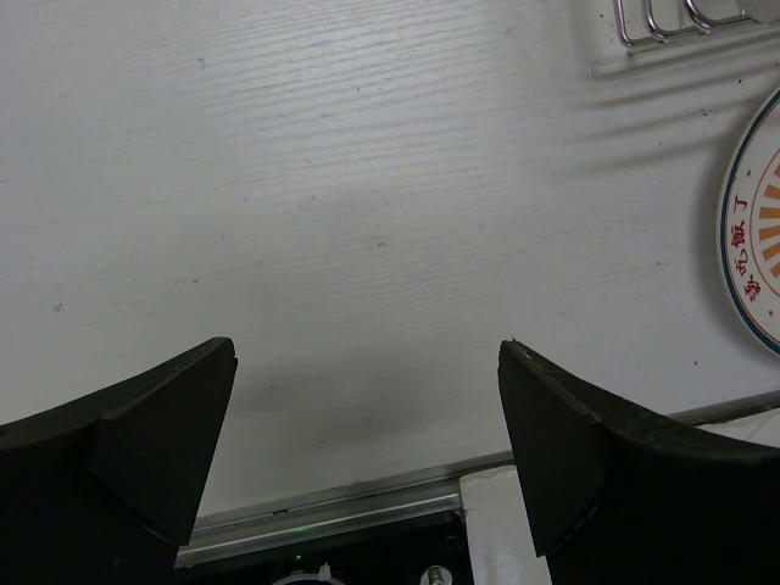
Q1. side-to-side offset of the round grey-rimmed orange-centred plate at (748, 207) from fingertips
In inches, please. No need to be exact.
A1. right 8

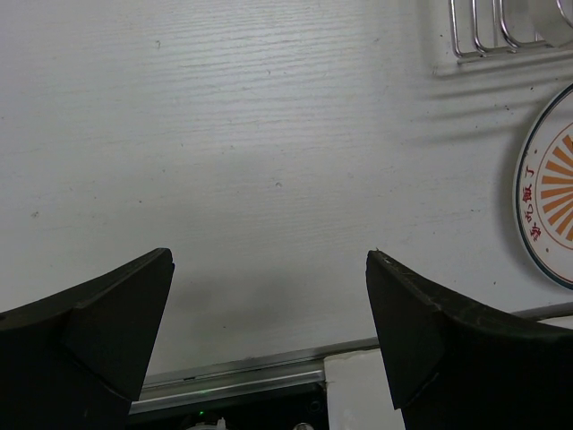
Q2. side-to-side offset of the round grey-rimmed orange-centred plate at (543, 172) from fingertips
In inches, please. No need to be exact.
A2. right 8

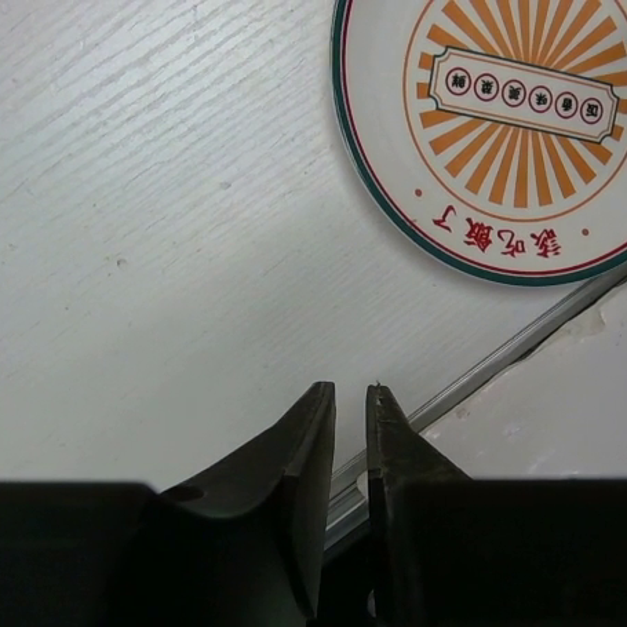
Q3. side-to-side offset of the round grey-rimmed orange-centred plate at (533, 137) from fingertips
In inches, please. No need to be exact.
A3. right 3

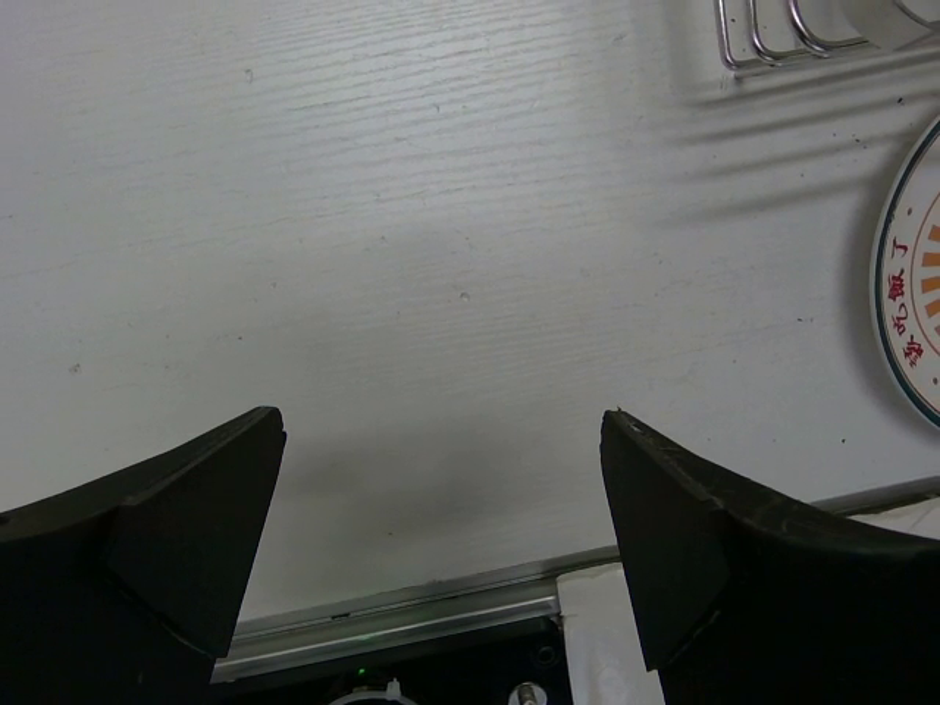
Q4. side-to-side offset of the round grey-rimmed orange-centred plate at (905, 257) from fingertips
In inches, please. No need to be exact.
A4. right 8

